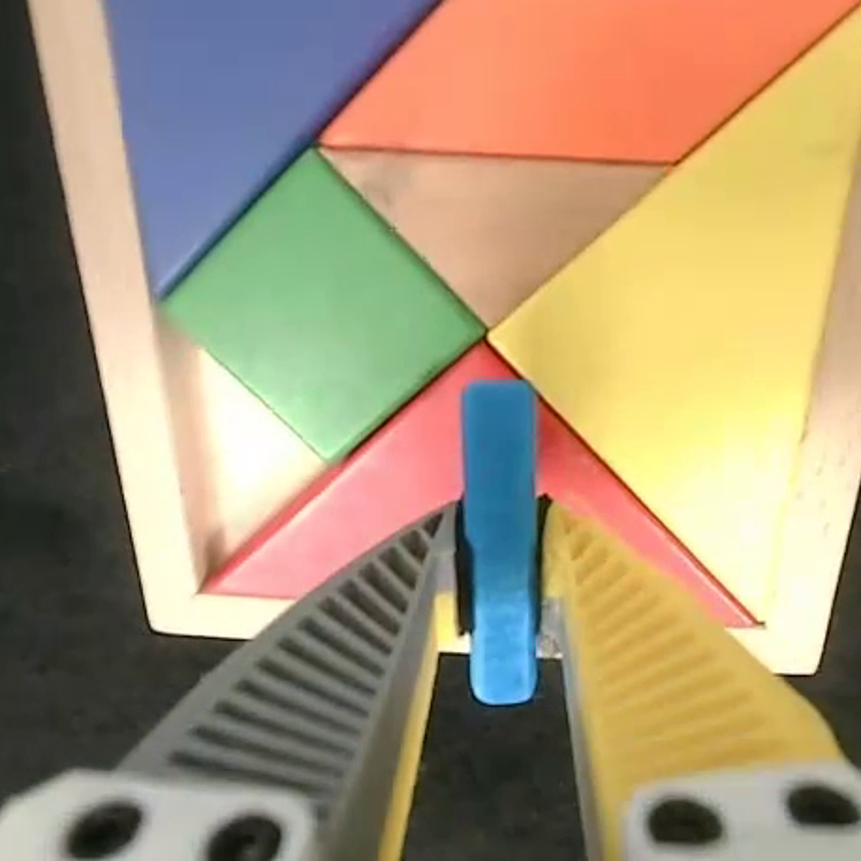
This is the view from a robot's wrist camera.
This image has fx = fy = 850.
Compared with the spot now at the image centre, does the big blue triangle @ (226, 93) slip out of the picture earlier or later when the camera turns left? Later.
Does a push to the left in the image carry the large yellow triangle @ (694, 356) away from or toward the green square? Toward.
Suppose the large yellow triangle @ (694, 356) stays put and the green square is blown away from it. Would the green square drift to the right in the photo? No.
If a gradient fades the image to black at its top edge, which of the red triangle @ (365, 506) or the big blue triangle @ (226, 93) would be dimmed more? The big blue triangle.
